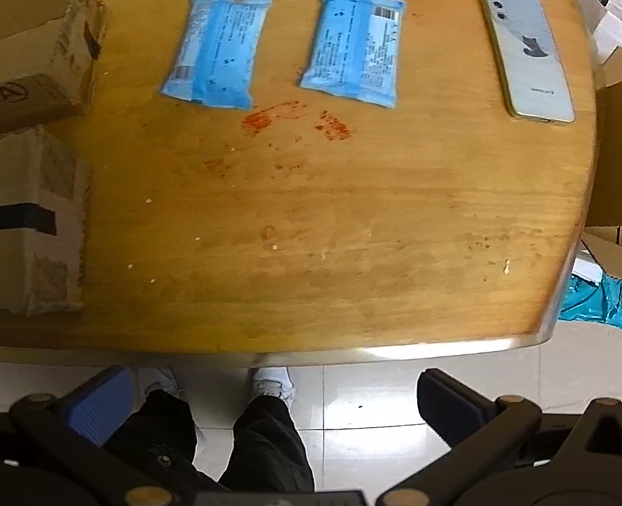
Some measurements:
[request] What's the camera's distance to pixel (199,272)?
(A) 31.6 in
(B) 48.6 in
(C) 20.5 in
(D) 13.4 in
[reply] (D) 13.4 in
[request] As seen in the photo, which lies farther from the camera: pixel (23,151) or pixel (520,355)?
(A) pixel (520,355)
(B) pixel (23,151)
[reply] (A) pixel (520,355)
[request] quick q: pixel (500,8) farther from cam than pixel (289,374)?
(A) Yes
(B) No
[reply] (B) No
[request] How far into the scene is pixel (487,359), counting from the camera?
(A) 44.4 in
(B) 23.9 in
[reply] (A) 44.4 in
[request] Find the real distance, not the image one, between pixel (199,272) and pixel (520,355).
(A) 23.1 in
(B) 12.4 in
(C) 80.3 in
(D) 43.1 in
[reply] (D) 43.1 in
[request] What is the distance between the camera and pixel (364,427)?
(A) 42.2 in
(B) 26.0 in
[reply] (A) 42.2 in
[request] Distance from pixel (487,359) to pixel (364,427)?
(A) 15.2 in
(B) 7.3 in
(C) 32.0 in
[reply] (A) 15.2 in
